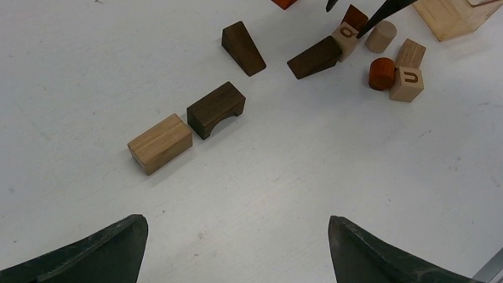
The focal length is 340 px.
In the photo, does the tan wooden cylinder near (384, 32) need to be moved right or left to come in line with the stationary gripper?

Left.

Which way must the tan rectangular wooden block near (168, 139) move, left or right in the image, to line up with the gripper?

Right.

To put the tan rectangular wooden block near (168, 139) at the tan wooden cylinder, which way in the frame must it move? Answer with up or down.

Up.

